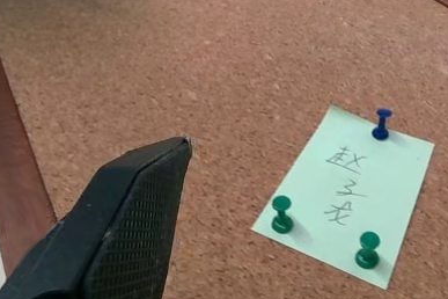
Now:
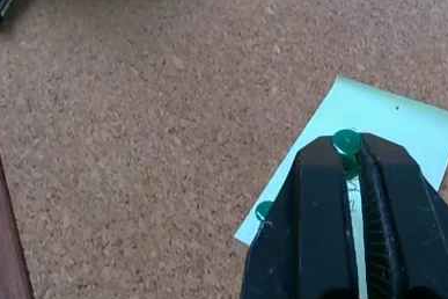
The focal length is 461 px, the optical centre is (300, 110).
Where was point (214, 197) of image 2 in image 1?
[232, 199]
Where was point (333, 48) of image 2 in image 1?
[324, 86]
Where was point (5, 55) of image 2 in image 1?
[36, 87]
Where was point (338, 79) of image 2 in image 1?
[330, 110]
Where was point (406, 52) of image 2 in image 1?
[385, 90]
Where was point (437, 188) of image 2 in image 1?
[418, 193]
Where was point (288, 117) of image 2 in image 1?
[290, 138]
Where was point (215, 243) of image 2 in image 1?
[235, 235]
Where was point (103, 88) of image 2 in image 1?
[128, 114]
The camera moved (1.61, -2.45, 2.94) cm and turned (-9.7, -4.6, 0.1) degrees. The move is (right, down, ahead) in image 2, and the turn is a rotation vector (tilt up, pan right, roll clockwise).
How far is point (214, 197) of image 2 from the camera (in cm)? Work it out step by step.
Same point in image 1: (232, 199)
Lens distortion: small
With the camera's turn undone = (232, 199) rotated by (9.7, 4.6, -0.1) degrees = (270, 120)
Parallax in y = 120 − 197 = -77 px
Pixels from centre = 120 − 110 = 10 px
Depth = (focal length × move down − pixels from centre × move ahead) / parallax = (461 × (-2.45) − 10 × 2.94) / (-77) = (-1129.45 − 29.4) / (-77) = -1158.85 / (-77) = 15.0 cm
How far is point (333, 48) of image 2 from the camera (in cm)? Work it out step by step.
Same point in image 1: (324, 86)
Lens distortion: small
With the camera's turn undone = (324, 86) rotated by (9.7, 4.6, -0.1) degrees = (362, 6)
Parallax in y = 6 − 48 = -42 px
Pixels from centre = 6 − 110 = -104 px
Depth = (focal length × move down − pixels from centre × move ahead) / parallax = (461 × (-2.45) − (-104) × 2.94) / (-42) = (-1129.45 − (-305.76)) / (-42) = -823.69 / (-42) = 19.6 cm
